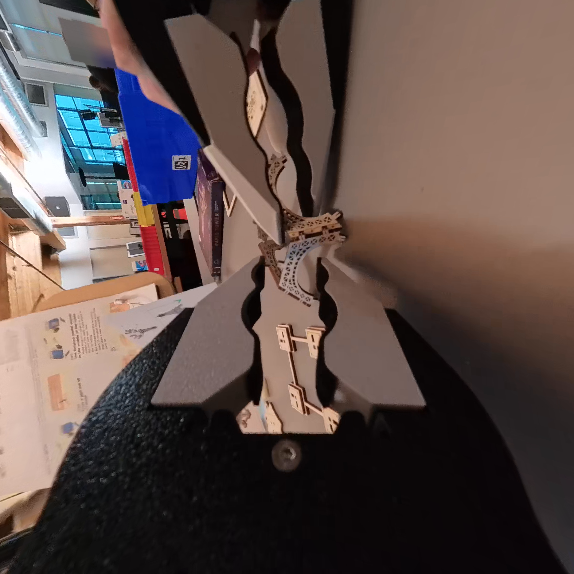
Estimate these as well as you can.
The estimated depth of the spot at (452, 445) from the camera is 5.5cm.
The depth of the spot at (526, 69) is 6.7cm.
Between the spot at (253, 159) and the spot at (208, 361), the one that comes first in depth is the spot at (208, 361).
